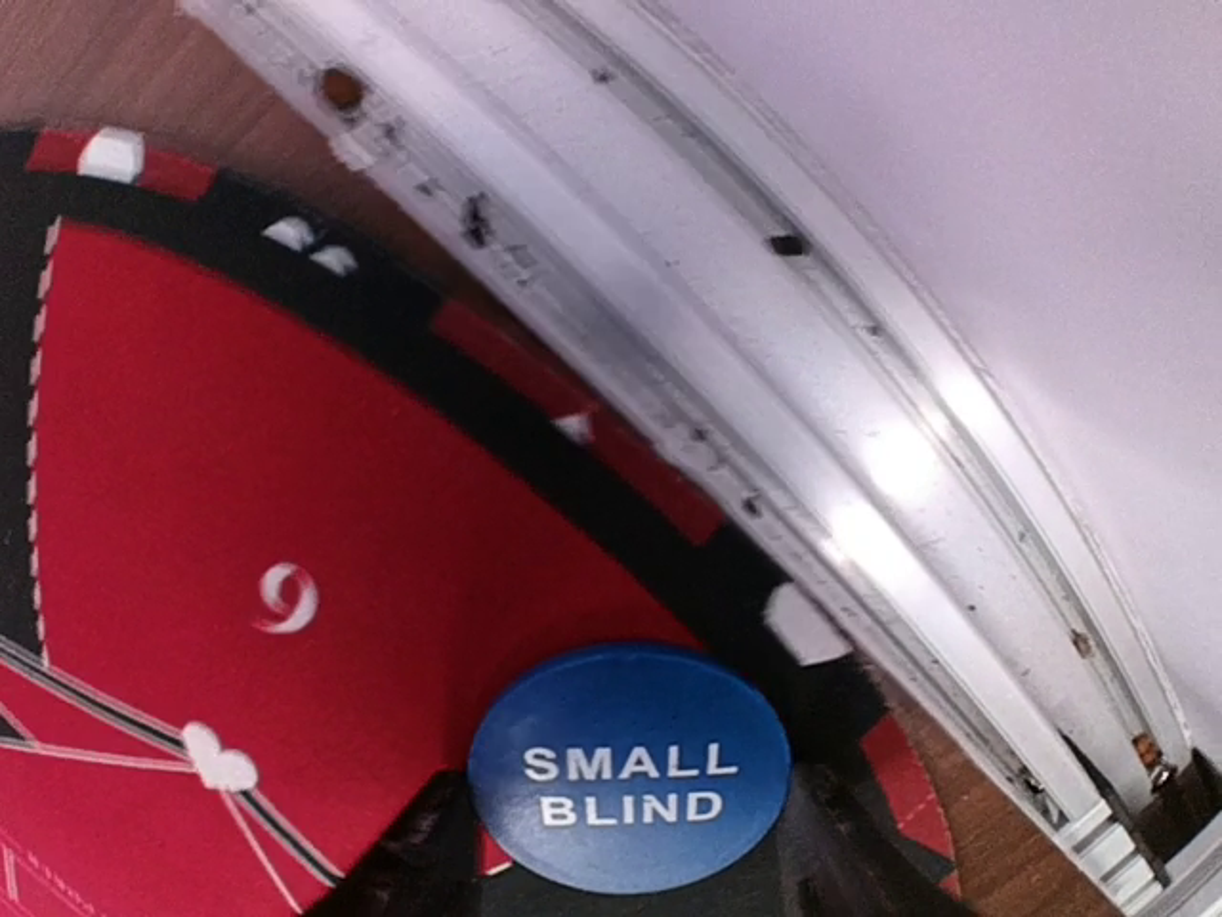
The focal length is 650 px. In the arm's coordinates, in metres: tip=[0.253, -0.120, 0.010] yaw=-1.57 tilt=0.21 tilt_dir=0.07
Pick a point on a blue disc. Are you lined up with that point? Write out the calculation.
Blue disc: pixel (631, 765)
Spot straight below the gripper: (629, 803)
Error right in the picture ≈ 0.000 m
Error up in the picture ≈ 0.012 m
Picture right, in the arm's axes = (cos(yaw), sin(yaw)) = (cos(-1.57), sin(-1.57)) = (0.001, -1.000)
Picture up, in the arm's axes = (-sin(yaw), cos(yaw)) = (1.000, 0.001)
Move = error right × picture right + error up × picture up = 0.000 × (0.001, -1.000) + 0.012 × (1.000, 0.001) = (0.012, 0.000) m
New position = tip + move = (0.253, -0.120) + (0.012, 0.000) = (0.265, -0.120) m
Length of the move = √(0.012² + 0.000²) = 0.012 m
Lined up (within 0.02 m)? 0.012 < 0.02, so yes
